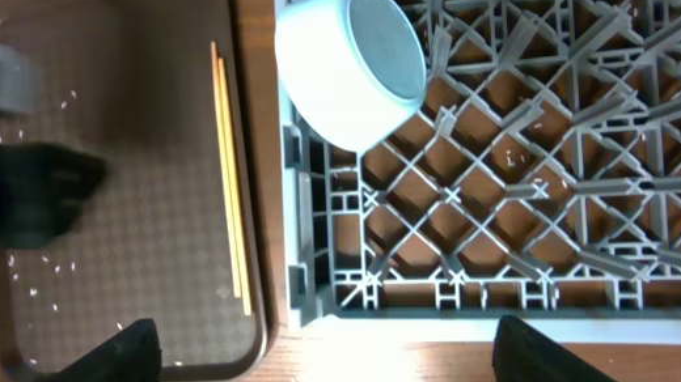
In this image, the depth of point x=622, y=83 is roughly 12.6 inches.
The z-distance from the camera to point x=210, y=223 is 15.6 inches.
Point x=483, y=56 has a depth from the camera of 13.9 inches.
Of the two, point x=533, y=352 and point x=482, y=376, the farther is point x=482, y=376.
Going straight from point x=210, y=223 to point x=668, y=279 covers 15.0 inches.
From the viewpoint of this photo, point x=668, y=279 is 12.8 inches away.
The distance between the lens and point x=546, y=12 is 13.4 inches.
